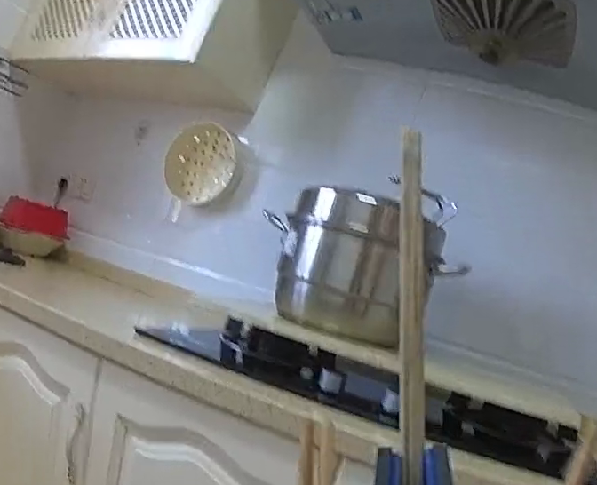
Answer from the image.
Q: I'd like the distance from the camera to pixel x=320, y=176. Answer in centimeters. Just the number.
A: 136.0
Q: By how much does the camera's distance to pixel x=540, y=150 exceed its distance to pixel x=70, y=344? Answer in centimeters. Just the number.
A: 32.4
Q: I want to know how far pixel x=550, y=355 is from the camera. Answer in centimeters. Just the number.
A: 107.8
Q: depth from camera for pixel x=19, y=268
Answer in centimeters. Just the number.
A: 119.5
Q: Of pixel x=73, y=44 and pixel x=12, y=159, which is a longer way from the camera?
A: pixel x=12, y=159
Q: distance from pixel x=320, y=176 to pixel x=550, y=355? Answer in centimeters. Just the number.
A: 69.7
